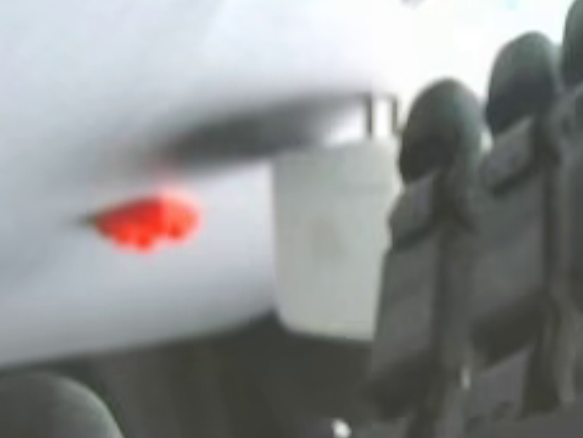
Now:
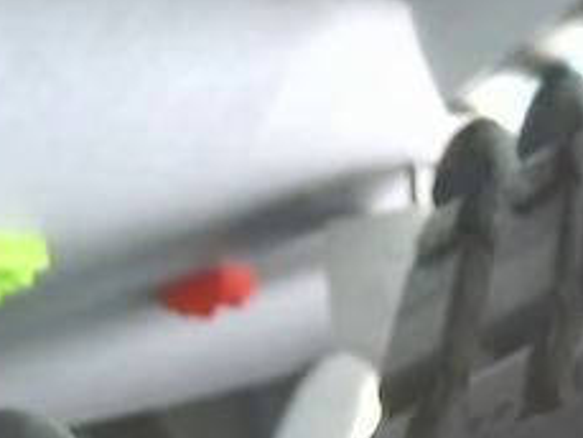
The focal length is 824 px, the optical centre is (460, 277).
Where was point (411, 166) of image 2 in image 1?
[369, 95]
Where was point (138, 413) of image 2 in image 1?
[70, 355]
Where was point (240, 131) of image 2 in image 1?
[186, 29]
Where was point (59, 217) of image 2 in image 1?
out of view
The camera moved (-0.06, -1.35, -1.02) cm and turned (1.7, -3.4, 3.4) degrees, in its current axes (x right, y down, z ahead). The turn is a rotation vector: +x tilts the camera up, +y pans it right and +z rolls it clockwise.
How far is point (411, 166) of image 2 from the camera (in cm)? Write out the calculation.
Match in image 1: (369, 95)
Lens distortion: small
Without the rotation = (369, 95) rotated by (-1.7, 3.4, -3.4) degrees = (409, 126)
Parallax in y = 126 - 166 = -40 px
Pixels from centre = 126 - 277 = -151 px
Depth = (focal length × move down - pixels from centre × move ahead) / parallax = (824 × (-1.35) - (-151) × (-1.02)) / (-40) = (-1112.4 - 154.02) / (-40) = -1266.42 / (-40) = 31.7 cm
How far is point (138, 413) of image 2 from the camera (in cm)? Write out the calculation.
Match in image 1: (70, 355)
Lens distortion: small
Without the rotation = (70, 355) rotated by (-1.7, 3.4, -3.4) degrees = (133, 399)
Parallax in y = 399 - 413 = -14 px
Pixels from centre = 399 - 277 = 122 px
Depth = (focal length × move down - pixels from centre × move ahead) / parallax = (824 × (-1.35) - 122 × (-1.02)) / (-14) = (-1112.4 - (-124.44)) / (-14) = -987.96 / (-14) = 70.6 cm
